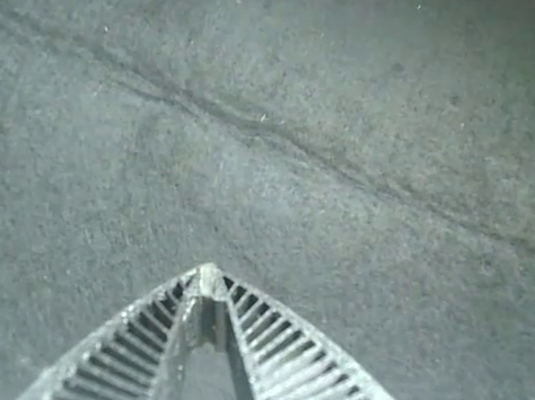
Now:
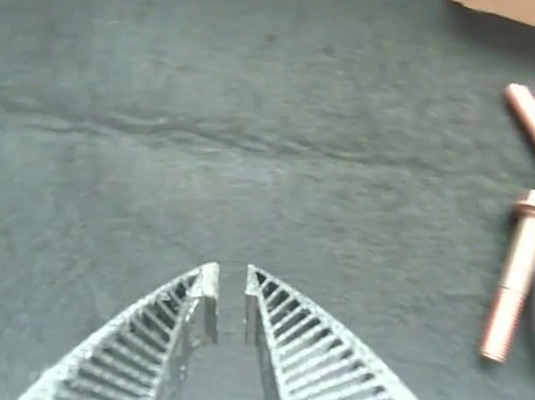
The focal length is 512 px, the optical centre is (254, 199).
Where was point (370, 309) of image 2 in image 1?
[443, 396]
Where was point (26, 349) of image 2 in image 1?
[42, 329]
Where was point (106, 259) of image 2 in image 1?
[161, 252]
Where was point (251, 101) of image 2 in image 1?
[360, 126]
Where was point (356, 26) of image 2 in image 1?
[487, 82]
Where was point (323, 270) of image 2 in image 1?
[399, 336]
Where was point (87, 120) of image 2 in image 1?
[180, 93]
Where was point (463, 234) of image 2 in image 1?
out of view
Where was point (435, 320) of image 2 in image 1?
out of view
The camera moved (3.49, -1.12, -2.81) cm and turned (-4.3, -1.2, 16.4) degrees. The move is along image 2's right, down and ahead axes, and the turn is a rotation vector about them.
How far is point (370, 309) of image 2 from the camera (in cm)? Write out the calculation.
Same point in image 1: (443, 396)
Lens distortion: small
Corrected for the turn = (443, 396) rotated by (4.3, 1.2, -16.4) degrees = (493, 294)
Disparity in x = 493 - 370 = 123 px
Pixels from centre = 493 - 254 = 239 px
Depth = (focal length · move right - pixels from centre · move ahead) / disparity = (512 · 3.49 - 239 · (-2.81)) / 123 = (1786.88 - (-671.59)) / 123 = 2458.47 / 123 = 20.0 cm
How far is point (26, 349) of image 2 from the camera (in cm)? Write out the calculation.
Same point in image 1: (42, 329)
Lens distortion: small
Corrected for the turn = (42, 329) rotated by (4.3, 1.2, -16.4) degrees = (97, 340)
Disparity in x = 97 - 26 = 71 px
Pixels from centre = 97 - 254 = -157 px
Depth = (focal length · move right - pixels from centre · move ahead) / disparity = (512 · 3.49 - (-157) · (-2.81)) / 71 = (1786.88 - 441.17) / 71 = 1345.71 / 71 = 19.0 cm
